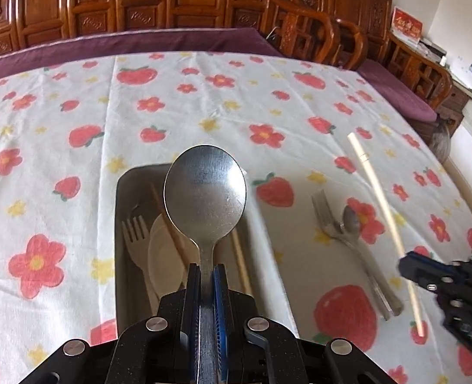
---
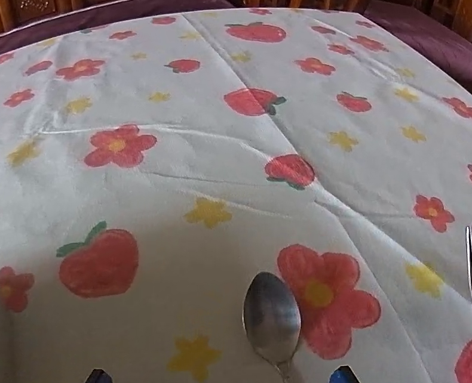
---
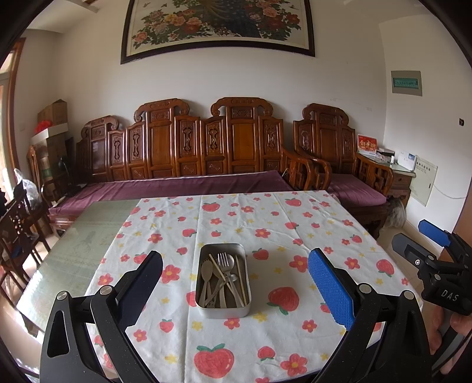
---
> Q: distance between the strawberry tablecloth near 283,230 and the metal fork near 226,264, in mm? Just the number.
281
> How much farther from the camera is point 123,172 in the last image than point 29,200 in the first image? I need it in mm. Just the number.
1196
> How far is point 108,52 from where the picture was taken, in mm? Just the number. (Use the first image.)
763
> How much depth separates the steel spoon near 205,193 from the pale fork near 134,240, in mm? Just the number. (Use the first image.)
88
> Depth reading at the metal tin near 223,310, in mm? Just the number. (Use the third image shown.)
328
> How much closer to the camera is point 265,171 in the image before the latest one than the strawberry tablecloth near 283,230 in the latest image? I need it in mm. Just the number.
388
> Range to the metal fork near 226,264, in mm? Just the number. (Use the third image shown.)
462
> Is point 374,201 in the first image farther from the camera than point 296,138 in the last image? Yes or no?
no
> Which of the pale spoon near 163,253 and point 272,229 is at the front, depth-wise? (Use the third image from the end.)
pale spoon near 163,253
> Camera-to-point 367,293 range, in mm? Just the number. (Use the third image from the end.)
257
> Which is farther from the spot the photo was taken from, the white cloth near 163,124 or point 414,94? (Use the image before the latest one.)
point 414,94
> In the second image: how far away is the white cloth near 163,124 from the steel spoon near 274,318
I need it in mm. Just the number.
189
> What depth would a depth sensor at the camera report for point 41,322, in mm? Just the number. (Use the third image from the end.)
170
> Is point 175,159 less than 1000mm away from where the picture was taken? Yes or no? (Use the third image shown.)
no
